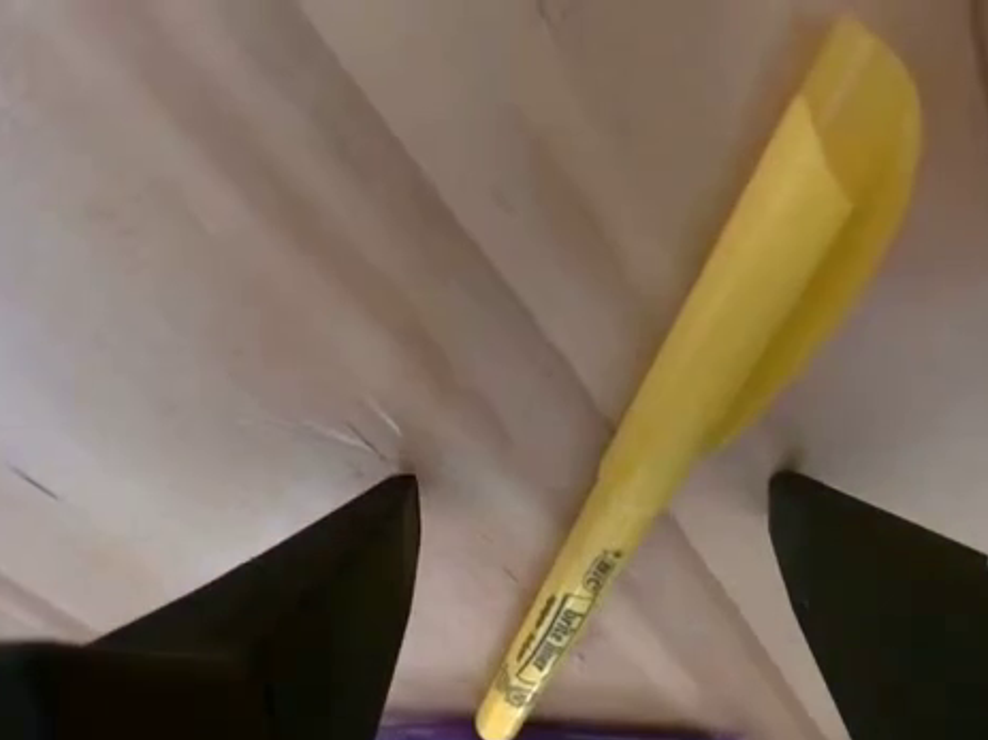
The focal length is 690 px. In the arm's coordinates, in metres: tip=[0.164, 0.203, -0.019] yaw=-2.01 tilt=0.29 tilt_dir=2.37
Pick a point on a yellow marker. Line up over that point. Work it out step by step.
Yellow marker: pixel (814, 222)
Where the gripper would land: (605, 510)
Gap right in the picture ~ 0.020 m
Gap up in the picture ~ 0.052 m
Picture right, in the arm's axes = (cos(yaw), sin(yaw)) = (cos(-2.01), sin(-2.01)) = (-0.425, -0.905)
Picture up, in the arm's axes = (-sin(yaw), cos(yaw)) = (0.905, -0.425)
Move = gap right * picture right + gap up * picture up = 0.020 * (-0.425, -0.905) + 0.052 * (0.905, -0.425) = (0.039, -0.040) m
Goal = tip + move = (0.164, 0.203) + (0.039, -0.040) = (0.203, 0.163) m
Distance to move = sqrt(0.039**2 + (-0.040)**2) = 0.056 m
Lined up already (within 0.02 m)? 0.056 >= 0.02, so no
